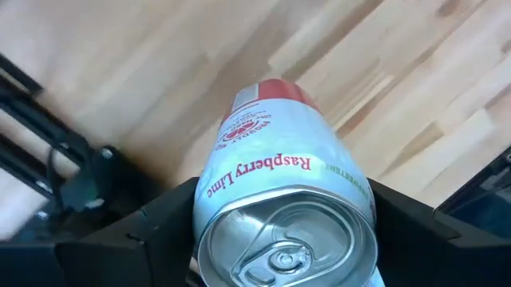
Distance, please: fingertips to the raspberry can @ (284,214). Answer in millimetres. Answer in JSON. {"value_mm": 31}
